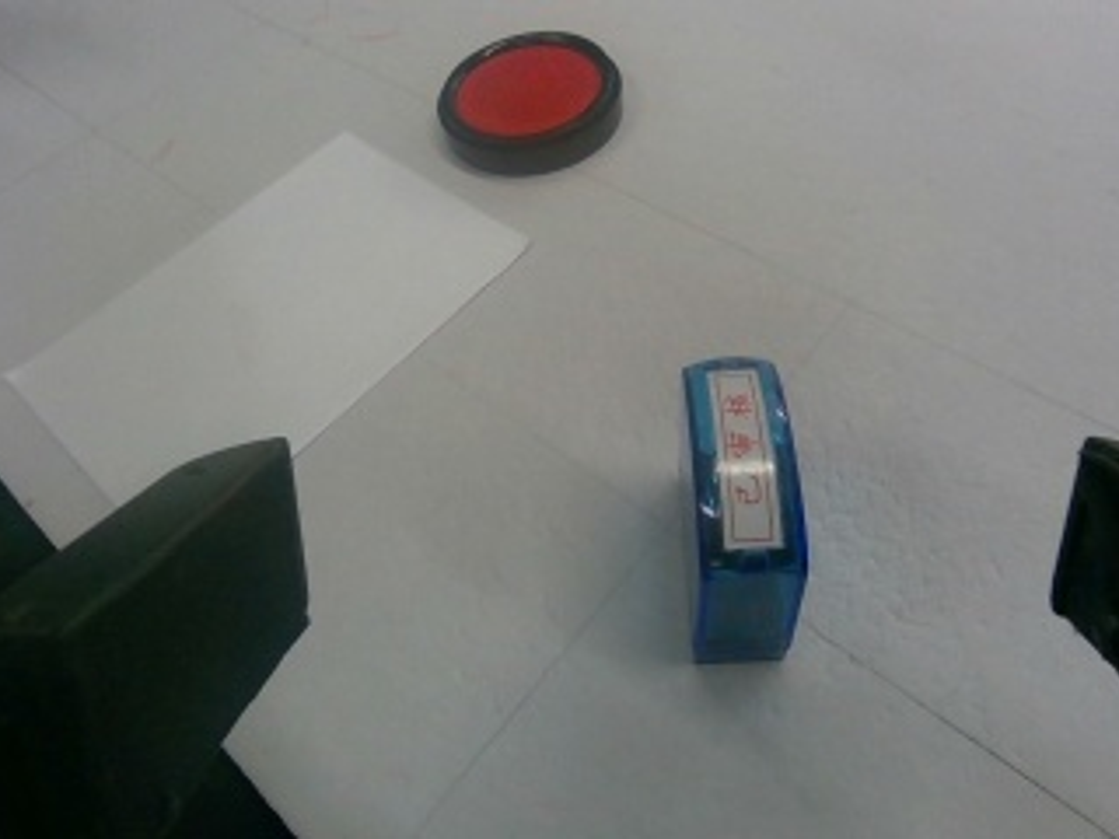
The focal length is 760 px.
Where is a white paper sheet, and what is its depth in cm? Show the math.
Pixel: (250, 340)
Opposite edges: (82, 463), (454, 195)
Size in pixels = √((454 - 82)² + (463 - 195)²) = 458 px
Real size ≈ 14.7 cm
Distance from the camera = focal length × real size / size in pixels = 760 × 14.7 / 458 = 24.4 cm
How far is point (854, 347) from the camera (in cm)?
22.0
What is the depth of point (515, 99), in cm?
28.0
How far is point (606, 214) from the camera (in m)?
0.261
